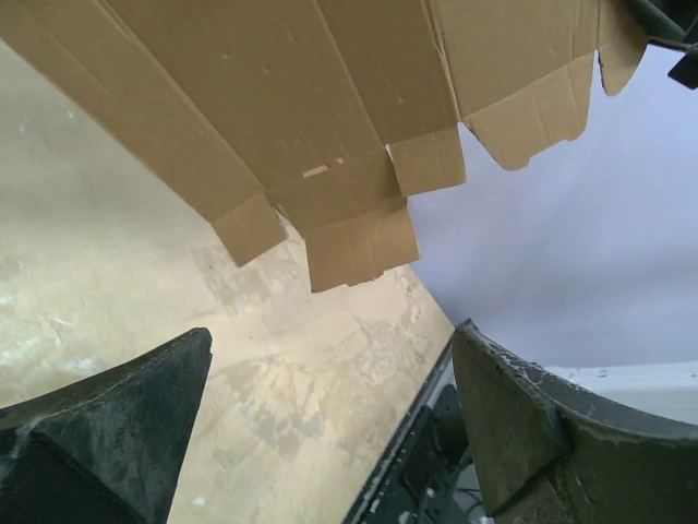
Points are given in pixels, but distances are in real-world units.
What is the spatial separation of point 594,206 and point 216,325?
0.580m

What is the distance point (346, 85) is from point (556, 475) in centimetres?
20.5

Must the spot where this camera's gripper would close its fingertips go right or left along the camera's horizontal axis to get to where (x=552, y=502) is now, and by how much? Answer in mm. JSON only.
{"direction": "right", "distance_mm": 45}

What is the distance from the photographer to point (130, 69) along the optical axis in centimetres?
20.7

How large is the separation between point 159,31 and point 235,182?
0.306ft

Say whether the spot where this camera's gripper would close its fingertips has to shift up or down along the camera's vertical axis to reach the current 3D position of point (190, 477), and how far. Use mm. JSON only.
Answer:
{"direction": "down", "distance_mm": 136}

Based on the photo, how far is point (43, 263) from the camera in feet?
1.072

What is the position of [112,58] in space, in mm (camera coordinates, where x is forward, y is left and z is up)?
(202, 116, 100)

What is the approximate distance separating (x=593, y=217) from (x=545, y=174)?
10.0 cm

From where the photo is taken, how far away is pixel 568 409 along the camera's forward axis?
0.255ft

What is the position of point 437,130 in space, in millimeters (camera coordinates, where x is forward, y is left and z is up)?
(251, -49, 80)

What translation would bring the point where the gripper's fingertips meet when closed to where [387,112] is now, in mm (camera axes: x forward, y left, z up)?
(91, -27, 111)

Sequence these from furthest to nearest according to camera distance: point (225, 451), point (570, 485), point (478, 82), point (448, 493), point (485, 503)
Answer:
point (448, 493) → point (225, 451) → point (478, 82) → point (485, 503) → point (570, 485)

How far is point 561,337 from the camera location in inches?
28.95

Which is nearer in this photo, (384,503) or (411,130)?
(411,130)

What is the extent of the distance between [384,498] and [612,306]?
19.36 inches

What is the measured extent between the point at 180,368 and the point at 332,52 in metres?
0.167

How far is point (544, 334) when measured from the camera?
747 mm

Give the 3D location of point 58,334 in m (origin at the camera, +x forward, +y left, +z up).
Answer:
(0.308, 0.218, -0.051)

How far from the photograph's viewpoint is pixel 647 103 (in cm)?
58.3

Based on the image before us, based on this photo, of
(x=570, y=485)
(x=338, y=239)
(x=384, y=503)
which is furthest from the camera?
(x=384, y=503)

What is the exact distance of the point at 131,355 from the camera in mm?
338

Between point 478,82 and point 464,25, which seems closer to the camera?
point 464,25

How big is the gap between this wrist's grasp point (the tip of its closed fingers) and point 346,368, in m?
0.369

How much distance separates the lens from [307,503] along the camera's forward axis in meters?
0.375

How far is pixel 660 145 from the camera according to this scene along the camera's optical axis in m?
0.592

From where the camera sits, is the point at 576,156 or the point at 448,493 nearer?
the point at 448,493
